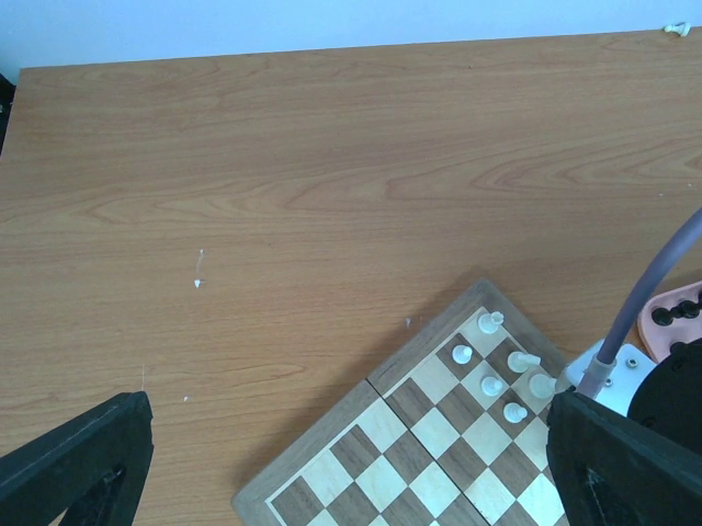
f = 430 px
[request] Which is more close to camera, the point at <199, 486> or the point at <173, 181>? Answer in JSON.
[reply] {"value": "point at <199, 486>"}
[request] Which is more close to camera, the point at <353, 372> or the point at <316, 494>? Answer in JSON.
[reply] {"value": "point at <316, 494>"}
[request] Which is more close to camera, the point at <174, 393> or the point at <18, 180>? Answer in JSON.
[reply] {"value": "point at <174, 393>"}
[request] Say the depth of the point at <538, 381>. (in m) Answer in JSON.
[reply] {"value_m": 0.356}
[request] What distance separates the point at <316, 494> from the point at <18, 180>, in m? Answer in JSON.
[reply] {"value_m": 0.441}
